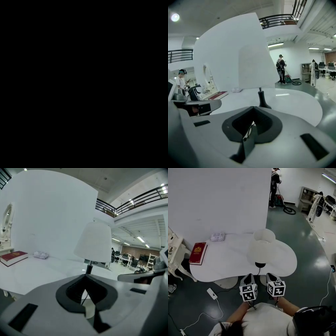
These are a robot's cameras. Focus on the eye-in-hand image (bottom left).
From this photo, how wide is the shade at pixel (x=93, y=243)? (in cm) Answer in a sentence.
The shade at pixel (x=93, y=243) is roughly 15.4 cm across.

